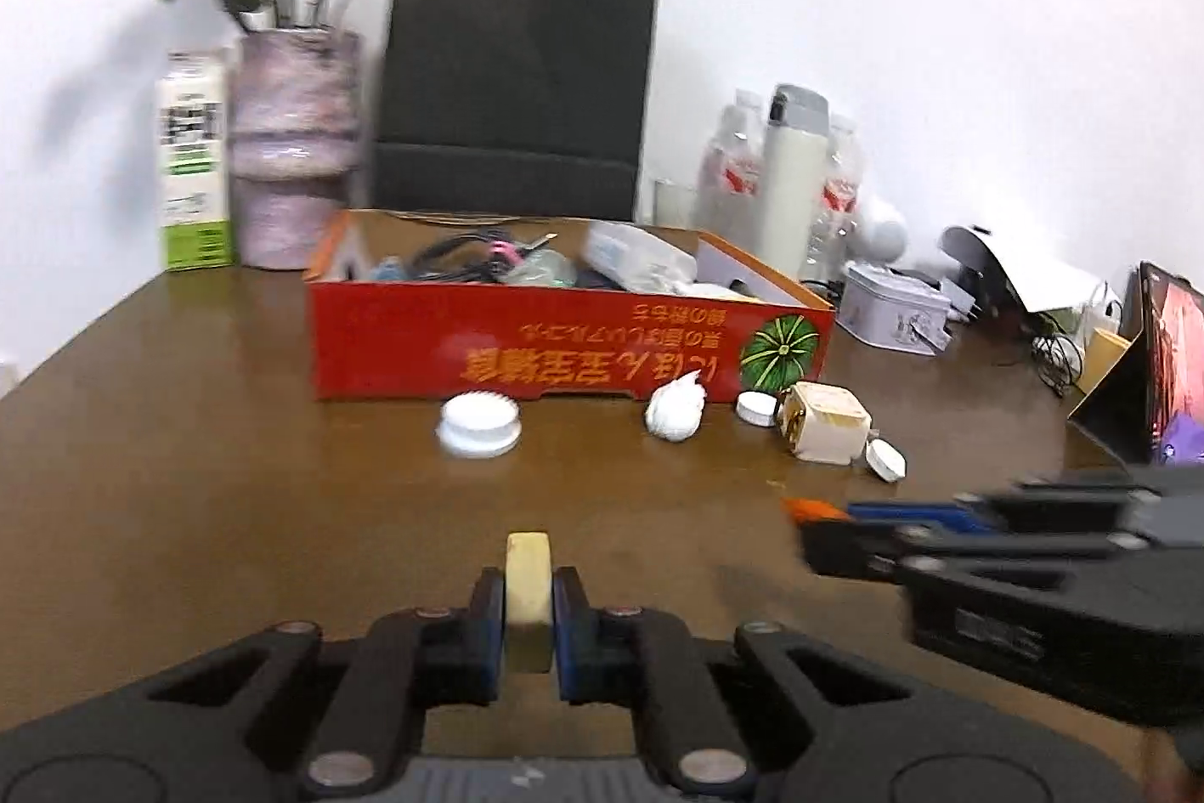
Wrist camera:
Q: Compare the depth of the vase and the white ribbed lid; which is closer to the camera?
A: the white ribbed lid
Q: how wide the white ribbed lid is? Roughly is fine. Say it as you would aloud.
A: four centimetres
Q: For this image, determine the depth of the cream cube. Roughly is fine. Say it as you would aloud.
A: thirty-three centimetres
Q: Can I get the width of the crumpled white tissue? Roughly is fine. Say it as you would aloud.
A: three centimetres
Q: I'm wondering how far the cream cube near (x=829, y=424) is from the vase near (x=294, y=148). Roughly is fine. Say it as you would aloud.
A: forty-nine centimetres
Q: How far back from the lens is the red cardboard box? Roughly is fine. Say it as you would aloud.
A: thirty-six centimetres
